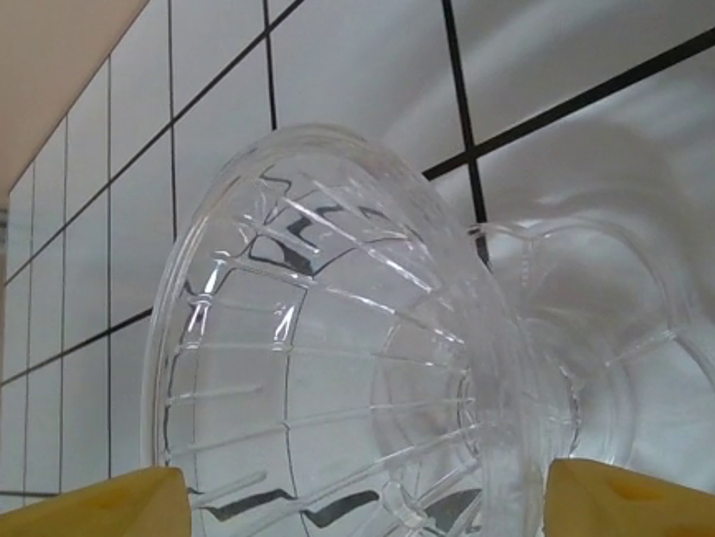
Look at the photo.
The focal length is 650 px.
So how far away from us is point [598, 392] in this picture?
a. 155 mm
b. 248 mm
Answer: a.
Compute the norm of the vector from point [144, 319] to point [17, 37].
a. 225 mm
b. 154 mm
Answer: a.
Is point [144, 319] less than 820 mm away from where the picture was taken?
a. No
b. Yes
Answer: b.
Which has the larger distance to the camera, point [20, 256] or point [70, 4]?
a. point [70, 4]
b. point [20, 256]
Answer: b.
